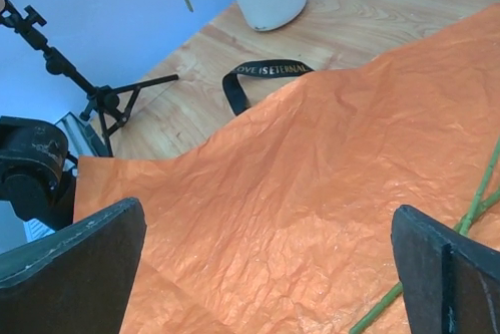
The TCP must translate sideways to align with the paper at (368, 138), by 9.0 centimetres to the right.
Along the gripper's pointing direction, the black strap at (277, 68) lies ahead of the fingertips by 37.0 centimetres.
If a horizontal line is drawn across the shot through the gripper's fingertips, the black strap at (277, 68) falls above it.
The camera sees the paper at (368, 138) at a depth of 43.2 centimetres.
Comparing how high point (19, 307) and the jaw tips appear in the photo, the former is lower.
